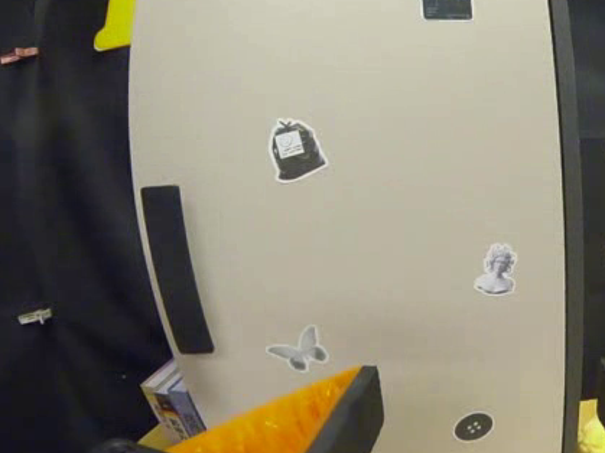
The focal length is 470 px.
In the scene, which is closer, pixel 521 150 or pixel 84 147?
pixel 521 150

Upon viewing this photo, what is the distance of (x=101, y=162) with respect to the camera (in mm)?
1025

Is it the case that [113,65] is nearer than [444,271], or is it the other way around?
[444,271]

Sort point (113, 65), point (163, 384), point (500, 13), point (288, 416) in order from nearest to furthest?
point (288, 416) < point (500, 13) < point (163, 384) < point (113, 65)

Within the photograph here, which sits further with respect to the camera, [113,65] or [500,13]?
[113,65]

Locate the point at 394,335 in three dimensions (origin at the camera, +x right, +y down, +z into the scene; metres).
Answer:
(0.063, 0.093, 0.340)

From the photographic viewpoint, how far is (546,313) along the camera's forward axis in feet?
1.115

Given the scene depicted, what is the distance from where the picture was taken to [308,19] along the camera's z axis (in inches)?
11.61

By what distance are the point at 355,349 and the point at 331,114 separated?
0.192 meters

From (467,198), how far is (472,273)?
6.5 centimetres

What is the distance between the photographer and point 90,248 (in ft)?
3.458

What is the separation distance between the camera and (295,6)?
293 millimetres

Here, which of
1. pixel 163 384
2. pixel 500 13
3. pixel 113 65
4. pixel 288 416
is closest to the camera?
pixel 288 416

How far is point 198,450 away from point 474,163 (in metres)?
0.282

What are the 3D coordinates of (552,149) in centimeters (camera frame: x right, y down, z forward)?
(18.4, -6.5, 31.3)

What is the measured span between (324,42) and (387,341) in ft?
0.808

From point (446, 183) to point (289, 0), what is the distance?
18.5cm

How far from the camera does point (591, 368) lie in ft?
2.846

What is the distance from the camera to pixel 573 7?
0.763 m

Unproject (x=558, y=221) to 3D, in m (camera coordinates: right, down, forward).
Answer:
(0.194, -0.001, 0.325)

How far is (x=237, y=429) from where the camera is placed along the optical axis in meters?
0.121

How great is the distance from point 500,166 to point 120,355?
1.064 meters

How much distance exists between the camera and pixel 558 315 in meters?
0.340
